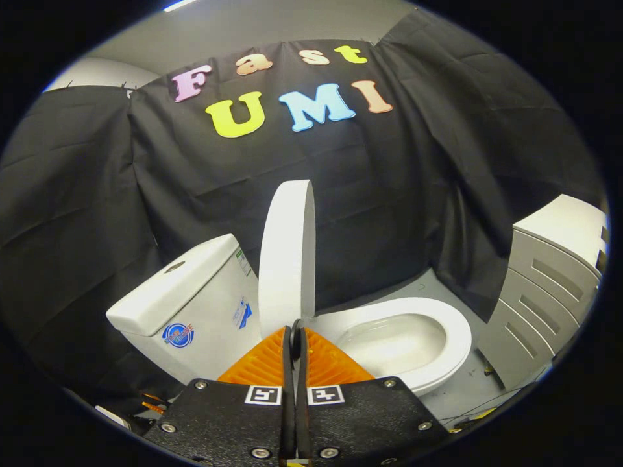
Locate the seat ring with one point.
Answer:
(449,324)

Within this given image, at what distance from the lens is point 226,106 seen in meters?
0.95

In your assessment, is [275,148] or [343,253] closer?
[275,148]

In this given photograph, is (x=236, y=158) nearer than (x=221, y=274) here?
No

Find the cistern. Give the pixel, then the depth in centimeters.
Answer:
(189, 299), 24.6 centimeters

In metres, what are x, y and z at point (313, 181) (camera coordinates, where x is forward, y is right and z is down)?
(1.083, 0.014, -0.313)

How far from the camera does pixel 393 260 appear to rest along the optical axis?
1.22 metres

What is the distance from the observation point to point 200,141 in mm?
935

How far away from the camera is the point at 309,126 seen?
1049 millimetres

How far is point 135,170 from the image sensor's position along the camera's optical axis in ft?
2.64

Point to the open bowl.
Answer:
(398, 340)

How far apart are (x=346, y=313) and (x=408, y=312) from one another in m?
0.16

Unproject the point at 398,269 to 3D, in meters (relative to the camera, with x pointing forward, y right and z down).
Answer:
(1.236, 0.547, 0.252)

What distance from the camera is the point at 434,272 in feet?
3.97

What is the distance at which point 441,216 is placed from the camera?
1139 millimetres

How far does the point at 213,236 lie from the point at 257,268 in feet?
0.98

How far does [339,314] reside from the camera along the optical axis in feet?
1.66

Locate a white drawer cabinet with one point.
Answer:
[553,278]

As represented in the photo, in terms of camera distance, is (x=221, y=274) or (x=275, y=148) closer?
(x=221, y=274)

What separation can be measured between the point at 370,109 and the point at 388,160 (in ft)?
1.31

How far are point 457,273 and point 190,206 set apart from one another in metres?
1.52
